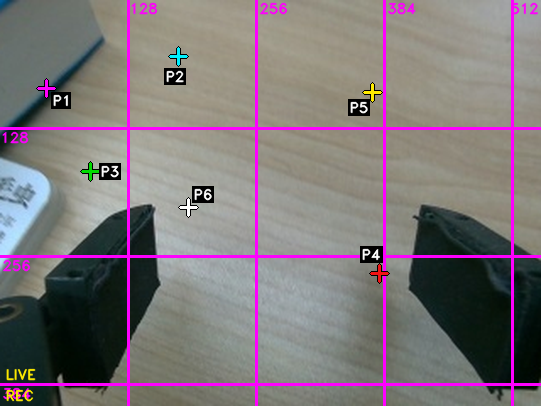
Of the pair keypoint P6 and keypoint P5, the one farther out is keypoint P5.
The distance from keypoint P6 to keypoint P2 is 7 centimeters.
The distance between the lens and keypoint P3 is 13 centimeters.
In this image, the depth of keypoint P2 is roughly 16 centimeters.
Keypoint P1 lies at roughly 14 centimeters from the camera.
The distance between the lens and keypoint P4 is 12 centimeters.
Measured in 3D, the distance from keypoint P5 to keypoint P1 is 13 centimeters.
